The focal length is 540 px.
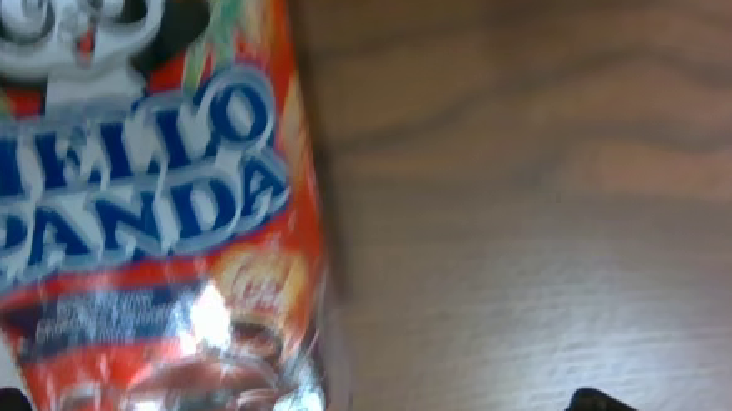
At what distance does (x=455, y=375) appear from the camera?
0.183 metres

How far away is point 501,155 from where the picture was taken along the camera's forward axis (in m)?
0.162

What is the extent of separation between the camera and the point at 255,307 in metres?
0.096

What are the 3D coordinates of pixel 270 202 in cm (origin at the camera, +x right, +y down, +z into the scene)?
(-1.7, -0.1, 9.2)

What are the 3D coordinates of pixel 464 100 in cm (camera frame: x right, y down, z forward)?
(2.6, -2.8, 15.2)

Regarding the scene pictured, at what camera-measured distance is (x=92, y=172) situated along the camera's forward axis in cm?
7.8

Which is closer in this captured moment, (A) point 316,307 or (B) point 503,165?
(A) point 316,307

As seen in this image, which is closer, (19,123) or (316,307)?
(19,123)

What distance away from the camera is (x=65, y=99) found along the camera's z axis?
0.074 m

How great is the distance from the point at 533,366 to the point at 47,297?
0.540 feet

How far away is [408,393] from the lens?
0.178m

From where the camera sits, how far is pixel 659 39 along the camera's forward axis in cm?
17.1

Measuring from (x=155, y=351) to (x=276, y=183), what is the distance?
0.122ft

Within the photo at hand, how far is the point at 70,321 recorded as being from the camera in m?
0.084

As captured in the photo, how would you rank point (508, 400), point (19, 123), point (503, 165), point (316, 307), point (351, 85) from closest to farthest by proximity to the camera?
point (19, 123) → point (316, 307) → point (351, 85) → point (503, 165) → point (508, 400)

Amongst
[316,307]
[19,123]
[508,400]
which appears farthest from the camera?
[508,400]

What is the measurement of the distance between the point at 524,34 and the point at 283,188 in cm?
9.2

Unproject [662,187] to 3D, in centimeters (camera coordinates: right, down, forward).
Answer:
(9.6, -0.6, 19.1)

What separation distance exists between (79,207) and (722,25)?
0.188 metres

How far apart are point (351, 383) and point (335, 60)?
3.83 inches

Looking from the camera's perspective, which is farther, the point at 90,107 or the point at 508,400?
the point at 508,400

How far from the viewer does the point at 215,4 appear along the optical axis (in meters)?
0.079
